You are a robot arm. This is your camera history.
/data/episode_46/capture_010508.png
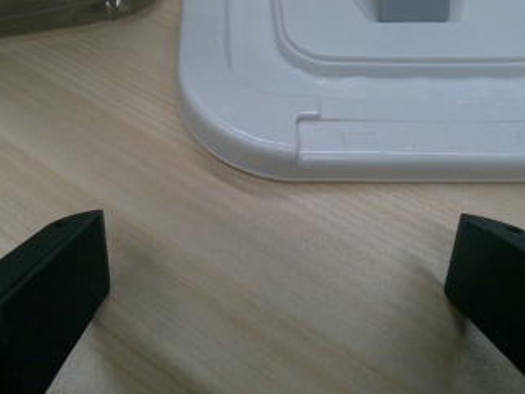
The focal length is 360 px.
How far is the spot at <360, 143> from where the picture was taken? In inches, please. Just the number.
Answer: 4.2
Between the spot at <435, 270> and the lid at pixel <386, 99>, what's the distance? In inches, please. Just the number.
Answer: 2.2
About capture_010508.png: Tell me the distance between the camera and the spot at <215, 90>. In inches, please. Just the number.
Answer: 4.4
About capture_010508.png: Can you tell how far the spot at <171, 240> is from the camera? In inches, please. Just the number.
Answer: 4.1
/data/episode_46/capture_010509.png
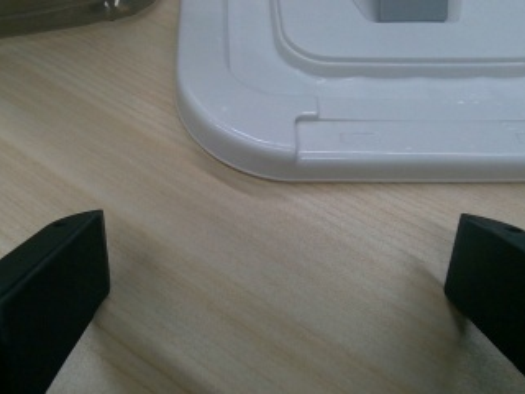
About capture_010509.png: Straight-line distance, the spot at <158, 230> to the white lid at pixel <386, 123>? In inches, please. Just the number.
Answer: 3.0
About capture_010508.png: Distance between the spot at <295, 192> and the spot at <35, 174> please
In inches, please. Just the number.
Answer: 3.3
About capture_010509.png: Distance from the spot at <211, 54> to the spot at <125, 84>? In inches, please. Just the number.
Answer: 1.4
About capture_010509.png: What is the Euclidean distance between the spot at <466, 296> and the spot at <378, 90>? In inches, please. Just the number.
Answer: 2.8
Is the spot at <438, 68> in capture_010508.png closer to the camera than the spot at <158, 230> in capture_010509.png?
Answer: no
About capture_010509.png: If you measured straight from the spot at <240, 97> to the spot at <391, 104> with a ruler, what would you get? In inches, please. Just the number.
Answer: 1.9
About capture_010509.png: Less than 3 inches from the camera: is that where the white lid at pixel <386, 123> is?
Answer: no
